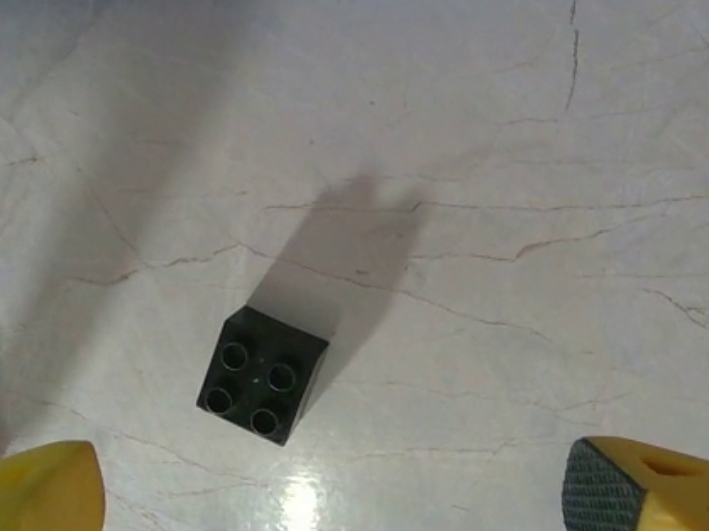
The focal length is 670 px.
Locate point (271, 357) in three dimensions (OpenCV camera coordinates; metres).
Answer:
(-0.026, 0.028, 0.208)

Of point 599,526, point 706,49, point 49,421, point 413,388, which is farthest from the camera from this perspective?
point 49,421

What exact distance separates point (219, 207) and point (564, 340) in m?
0.12

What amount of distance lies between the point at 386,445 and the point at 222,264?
8.2 cm

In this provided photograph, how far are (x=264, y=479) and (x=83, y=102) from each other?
5.79 inches

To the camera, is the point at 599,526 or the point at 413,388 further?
the point at 413,388

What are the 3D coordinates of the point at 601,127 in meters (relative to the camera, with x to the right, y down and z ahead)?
(0.073, -0.041, 0.198)

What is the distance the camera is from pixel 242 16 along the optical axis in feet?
0.69

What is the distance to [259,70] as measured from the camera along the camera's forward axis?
212 millimetres

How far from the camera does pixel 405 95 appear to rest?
20.6 centimetres

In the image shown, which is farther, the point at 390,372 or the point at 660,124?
the point at 390,372

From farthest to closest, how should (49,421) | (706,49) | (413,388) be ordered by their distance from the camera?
(49,421), (413,388), (706,49)

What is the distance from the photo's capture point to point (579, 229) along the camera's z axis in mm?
204

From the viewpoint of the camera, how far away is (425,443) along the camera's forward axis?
22.5 cm

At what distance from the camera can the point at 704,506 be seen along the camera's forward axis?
0.07 meters

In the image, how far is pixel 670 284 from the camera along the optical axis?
203mm

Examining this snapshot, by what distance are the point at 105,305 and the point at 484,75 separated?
0.500ft

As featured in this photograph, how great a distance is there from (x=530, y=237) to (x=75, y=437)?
0.18 meters

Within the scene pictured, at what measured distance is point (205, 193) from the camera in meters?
0.22

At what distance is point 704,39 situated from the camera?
7.43 inches

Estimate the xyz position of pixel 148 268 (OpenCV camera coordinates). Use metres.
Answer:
(-0.073, 0.001, 0.231)

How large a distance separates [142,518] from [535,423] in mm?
147

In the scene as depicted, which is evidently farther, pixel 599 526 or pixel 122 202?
pixel 122 202
